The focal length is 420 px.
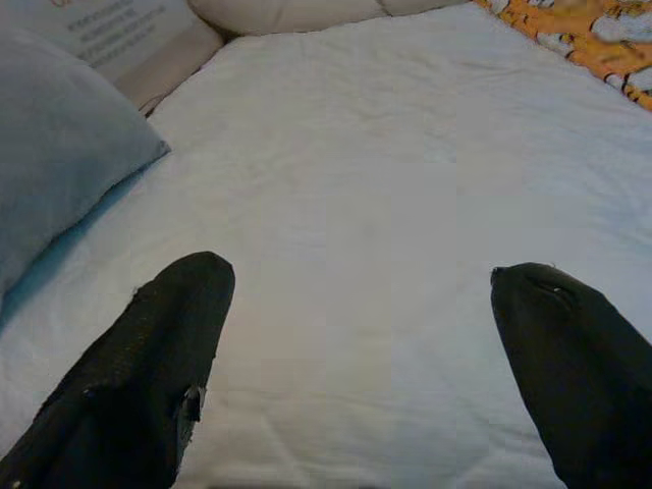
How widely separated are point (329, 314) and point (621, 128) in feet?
1.432

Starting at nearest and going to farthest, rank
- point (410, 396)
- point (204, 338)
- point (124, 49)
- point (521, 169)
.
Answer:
point (204, 338)
point (410, 396)
point (521, 169)
point (124, 49)

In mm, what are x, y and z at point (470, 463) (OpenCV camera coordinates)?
(98, 150, 288)

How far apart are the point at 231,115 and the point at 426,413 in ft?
1.890

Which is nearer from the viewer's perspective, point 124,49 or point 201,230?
point 201,230

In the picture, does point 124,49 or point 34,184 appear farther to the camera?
point 124,49

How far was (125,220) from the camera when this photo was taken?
1.568ft

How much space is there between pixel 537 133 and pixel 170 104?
632mm

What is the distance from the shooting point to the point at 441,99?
64.3 cm

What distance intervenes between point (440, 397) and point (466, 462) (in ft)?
0.148

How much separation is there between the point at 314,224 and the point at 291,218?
1.11 inches

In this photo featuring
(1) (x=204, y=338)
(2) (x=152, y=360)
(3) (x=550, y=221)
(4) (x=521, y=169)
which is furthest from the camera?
(4) (x=521, y=169)

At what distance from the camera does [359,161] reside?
0.524 m

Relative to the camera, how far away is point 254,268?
390 millimetres

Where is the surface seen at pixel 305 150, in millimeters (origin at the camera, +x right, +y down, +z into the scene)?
(-32, -130, 565)

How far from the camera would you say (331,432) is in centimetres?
30.1

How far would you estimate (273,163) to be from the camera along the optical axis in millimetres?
546

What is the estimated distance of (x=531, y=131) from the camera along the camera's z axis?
52.9 cm

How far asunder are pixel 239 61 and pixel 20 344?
78.4cm

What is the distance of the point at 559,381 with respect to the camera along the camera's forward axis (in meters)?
0.075

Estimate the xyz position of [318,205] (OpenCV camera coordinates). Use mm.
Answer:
(-12, -45, 458)

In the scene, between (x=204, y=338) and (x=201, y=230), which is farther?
(x=201, y=230)

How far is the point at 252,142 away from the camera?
1.985 ft
